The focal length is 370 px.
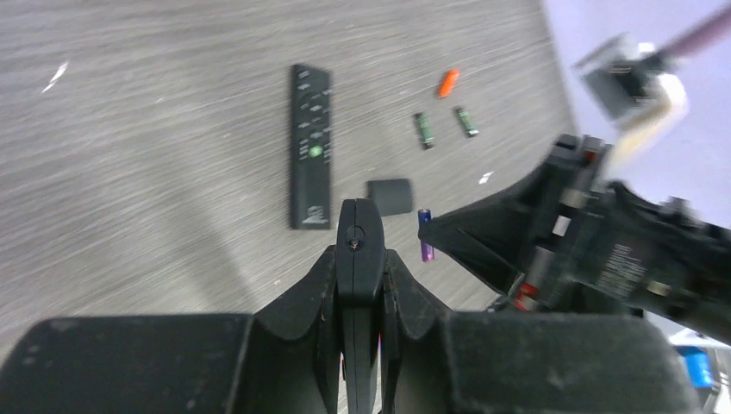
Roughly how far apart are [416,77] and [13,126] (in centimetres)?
36.3

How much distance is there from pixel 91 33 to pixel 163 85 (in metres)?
0.053

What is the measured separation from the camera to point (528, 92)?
1.876 feet

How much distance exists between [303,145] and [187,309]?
0.163 metres

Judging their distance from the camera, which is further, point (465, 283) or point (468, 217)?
point (465, 283)

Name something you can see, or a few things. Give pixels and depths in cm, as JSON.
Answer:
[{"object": "orange battery", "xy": [446, 82], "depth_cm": 45.6}, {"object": "loose black battery cover", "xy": [390, 195], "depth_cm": 39.5}, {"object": "slim black remote control", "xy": [310, 177], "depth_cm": 33.4}]

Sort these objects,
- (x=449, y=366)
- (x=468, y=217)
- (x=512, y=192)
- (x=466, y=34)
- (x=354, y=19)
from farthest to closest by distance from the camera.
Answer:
1. (x=466, y=34)
2. (x=354, y=19)
3. (x=468, y=217)
4. (x=512, y=192)
5. (x=449, y=366)

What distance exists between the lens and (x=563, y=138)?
0.222 metres

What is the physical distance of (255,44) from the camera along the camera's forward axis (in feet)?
1.074

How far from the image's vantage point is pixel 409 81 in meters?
0.430

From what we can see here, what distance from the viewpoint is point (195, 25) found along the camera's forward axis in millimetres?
299

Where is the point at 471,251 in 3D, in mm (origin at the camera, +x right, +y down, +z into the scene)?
(76, 31, 265)

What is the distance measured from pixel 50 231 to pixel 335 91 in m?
0.256

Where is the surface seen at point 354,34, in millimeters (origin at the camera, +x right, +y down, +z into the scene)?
(-11, -181, 389)

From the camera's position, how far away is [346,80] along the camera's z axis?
1.246 feet

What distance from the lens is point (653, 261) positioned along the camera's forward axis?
18.6cm

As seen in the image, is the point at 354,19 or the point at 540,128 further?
the point at 540,128

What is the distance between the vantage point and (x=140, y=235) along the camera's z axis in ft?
0.880
